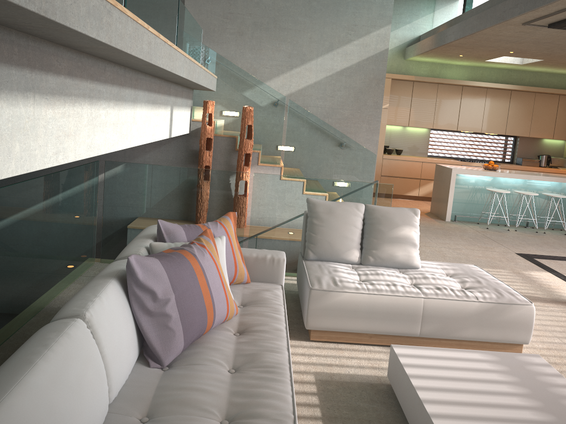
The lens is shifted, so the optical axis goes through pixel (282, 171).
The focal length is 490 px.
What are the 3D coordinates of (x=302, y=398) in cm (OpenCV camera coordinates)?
(10, 126, 269)

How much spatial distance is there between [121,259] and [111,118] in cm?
104

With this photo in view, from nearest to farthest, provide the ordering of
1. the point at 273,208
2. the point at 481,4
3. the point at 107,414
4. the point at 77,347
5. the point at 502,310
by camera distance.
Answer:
the point at 77,347, the point at 107,414, the point at 502,310, the point at 273,208, the point at 481,4

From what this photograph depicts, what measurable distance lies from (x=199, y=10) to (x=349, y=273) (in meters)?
5.52

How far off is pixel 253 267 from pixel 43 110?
1708 millimetres

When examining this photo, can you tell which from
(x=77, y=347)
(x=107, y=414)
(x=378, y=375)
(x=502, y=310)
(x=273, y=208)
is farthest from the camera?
(x=273, y=208)

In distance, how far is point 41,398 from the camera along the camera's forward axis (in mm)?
1353

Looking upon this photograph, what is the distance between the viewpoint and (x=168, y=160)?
6.57m

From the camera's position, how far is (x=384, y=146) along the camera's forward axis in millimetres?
10526

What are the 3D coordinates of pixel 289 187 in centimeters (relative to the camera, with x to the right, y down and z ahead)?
(7, 16, 461)

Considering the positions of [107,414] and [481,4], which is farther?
[481,4]

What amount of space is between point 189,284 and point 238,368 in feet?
1.46

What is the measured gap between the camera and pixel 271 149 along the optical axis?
6.69 m

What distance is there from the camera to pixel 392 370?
2.82 metres

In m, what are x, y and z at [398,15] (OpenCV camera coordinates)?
(2.48, -3.32, 10.44)

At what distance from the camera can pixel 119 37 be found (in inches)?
88.0

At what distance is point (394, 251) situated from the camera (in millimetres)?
3921

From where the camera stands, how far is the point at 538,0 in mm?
5356

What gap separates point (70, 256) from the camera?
3982 millimetres

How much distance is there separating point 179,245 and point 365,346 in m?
1.55

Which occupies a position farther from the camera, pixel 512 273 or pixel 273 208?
pixel 512 273

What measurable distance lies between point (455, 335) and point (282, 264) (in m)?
1.29

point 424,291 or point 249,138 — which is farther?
point 249,138
